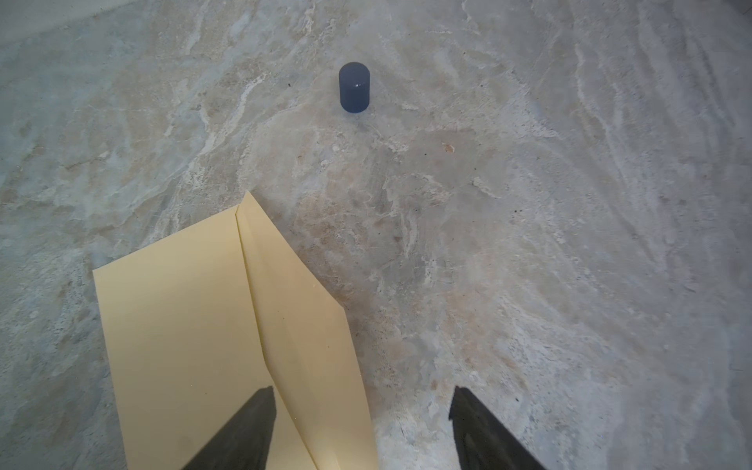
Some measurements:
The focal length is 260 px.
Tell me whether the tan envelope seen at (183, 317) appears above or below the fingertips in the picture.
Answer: In the picture, the tan envelope seen at (183, 317) is above the fingertips.
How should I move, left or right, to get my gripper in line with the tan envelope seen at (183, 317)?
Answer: Left, that's it.
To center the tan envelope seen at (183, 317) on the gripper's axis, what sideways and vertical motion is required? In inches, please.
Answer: Move the gripper 4.8 inches left and 1.2 inches down.
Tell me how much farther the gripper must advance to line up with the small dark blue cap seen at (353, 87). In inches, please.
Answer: Around 7.1 inches to go.
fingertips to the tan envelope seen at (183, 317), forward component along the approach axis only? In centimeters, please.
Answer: About 8.1 centimeters.
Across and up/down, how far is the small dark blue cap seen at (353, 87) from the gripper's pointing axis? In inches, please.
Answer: It's 0.2 inches left and 4.0 inches up.
